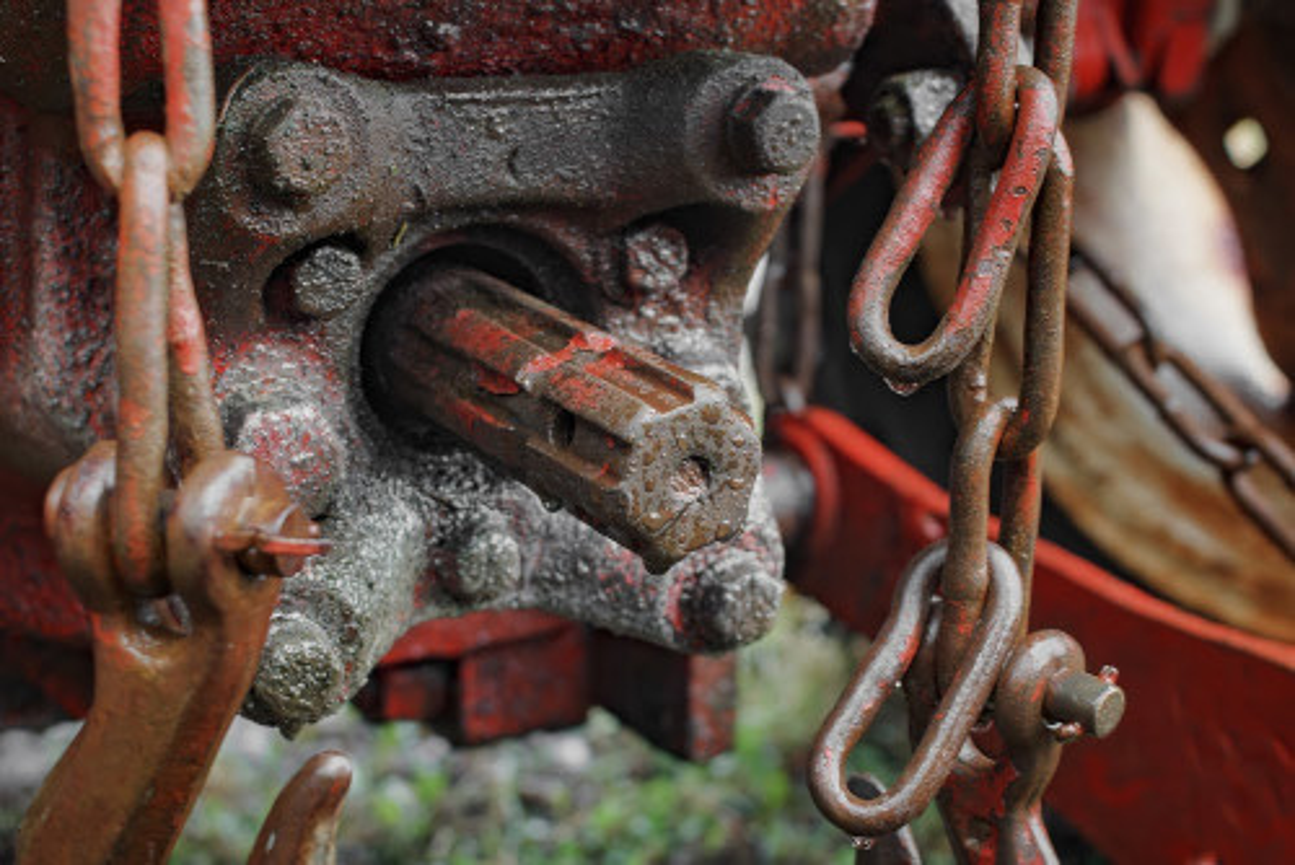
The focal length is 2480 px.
1. Before I go further, how long is the metal ring at 887,682?
(1) 19 mm (2) 41 mm (3) 61 mm (4) 28 mm
3
2. Grasp planning: width of the nut at 773,128?
(1) 5 mm (2) 20 mm (3) 10 mm
2
3. How wide is the pto shaft, so I know how far to open the claw?
(1) 20 mm (2) 33 mm (3) 56 mm (4) 94 mm
2
4. Give me the width of the metal ring at 887,682, please.
(1) 14 mm (2) 24 mm
2
